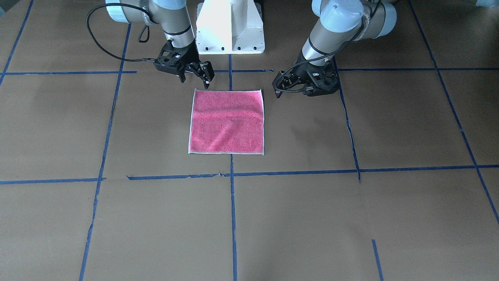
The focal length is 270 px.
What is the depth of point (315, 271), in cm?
73.5
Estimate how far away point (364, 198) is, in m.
0.82
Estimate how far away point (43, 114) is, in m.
0.89
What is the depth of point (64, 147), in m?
0.85
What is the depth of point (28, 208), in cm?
77.4
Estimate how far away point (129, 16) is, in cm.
65.9
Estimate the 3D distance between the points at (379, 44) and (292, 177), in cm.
67.4
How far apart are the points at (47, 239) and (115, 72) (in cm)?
57.5
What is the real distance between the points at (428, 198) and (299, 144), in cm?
42.5
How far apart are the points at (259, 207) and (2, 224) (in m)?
0.72
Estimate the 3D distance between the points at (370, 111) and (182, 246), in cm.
76.7
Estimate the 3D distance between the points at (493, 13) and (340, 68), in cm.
80.4
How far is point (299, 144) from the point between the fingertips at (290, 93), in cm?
17.4
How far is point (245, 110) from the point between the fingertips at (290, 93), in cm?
17.5
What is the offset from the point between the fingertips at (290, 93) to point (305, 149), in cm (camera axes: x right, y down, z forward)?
5.9, 17.1, 6.2
